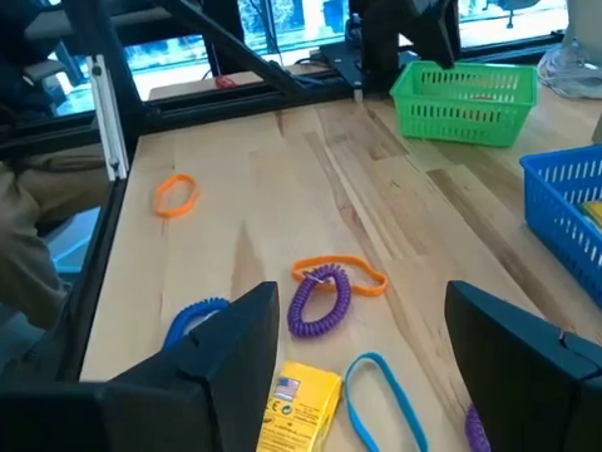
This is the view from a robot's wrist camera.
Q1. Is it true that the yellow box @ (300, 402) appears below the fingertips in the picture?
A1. Yes

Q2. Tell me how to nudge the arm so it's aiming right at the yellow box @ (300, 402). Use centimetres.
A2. Left: 2.9 centimetres, then down: 12.0 centimetres

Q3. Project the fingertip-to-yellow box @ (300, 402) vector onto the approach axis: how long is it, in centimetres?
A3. 8.5 centimetres

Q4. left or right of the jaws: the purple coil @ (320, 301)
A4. Left

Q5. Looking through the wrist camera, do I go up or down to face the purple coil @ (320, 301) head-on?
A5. Down

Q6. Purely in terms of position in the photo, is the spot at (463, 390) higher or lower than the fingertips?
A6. Lower

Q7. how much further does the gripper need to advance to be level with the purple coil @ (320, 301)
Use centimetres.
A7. 16.9 centimetres

